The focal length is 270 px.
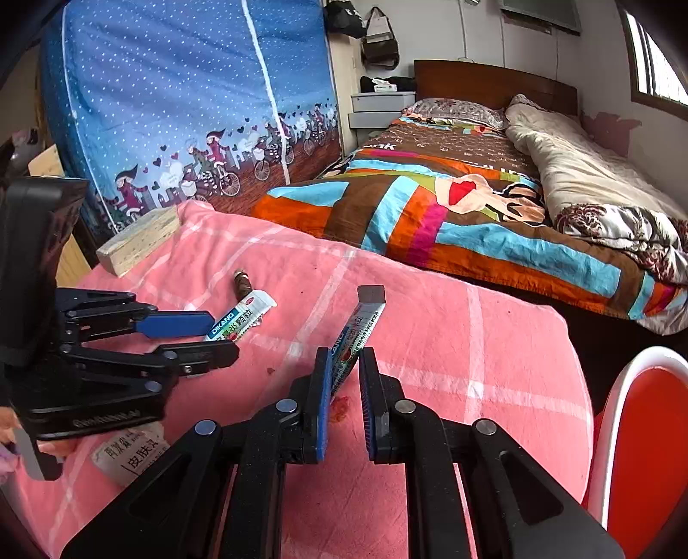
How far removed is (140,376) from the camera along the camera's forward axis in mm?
95

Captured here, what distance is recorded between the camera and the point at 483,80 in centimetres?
136.4

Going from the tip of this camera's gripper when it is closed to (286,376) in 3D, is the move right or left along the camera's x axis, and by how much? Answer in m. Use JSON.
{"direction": "left", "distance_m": 0.031}

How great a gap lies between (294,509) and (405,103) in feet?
6.96

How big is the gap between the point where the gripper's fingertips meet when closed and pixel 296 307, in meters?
0.07

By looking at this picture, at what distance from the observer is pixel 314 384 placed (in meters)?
0.09

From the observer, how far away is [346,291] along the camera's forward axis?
188mm

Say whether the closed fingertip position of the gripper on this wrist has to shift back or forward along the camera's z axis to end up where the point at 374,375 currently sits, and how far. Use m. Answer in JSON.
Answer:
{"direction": "back", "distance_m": 0.037}

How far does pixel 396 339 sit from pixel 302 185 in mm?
459

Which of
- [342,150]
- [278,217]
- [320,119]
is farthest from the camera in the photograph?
[342,150]

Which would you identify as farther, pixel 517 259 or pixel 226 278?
pixel 517 259

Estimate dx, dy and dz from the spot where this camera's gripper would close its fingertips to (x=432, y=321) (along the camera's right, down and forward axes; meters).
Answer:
(0.056, -0.015, 0.028)

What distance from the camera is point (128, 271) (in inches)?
9.90

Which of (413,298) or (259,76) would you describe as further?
(259,76)

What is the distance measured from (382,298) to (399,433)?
7.1 centimetres

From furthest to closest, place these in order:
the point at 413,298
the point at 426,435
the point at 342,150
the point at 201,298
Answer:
the point at 342,150 → the point at 201,298 → the point at 413,298 → the point at 426,435

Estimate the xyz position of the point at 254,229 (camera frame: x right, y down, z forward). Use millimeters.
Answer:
(-97, -65, 283)

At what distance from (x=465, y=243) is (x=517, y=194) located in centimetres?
33.0

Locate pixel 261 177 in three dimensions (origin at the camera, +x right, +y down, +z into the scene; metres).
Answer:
(-0.333, -0.459, 1.007)

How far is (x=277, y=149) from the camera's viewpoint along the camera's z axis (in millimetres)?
1038

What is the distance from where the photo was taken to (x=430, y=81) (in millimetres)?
1558

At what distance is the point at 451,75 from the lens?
1.46 m

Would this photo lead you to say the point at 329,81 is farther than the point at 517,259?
Yes

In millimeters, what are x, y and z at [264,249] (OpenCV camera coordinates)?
(-72, -36, 241)

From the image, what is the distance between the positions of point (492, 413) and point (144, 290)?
30.4 cm

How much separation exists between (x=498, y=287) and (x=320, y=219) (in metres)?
0.35

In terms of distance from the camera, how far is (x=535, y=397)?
0.364 feet
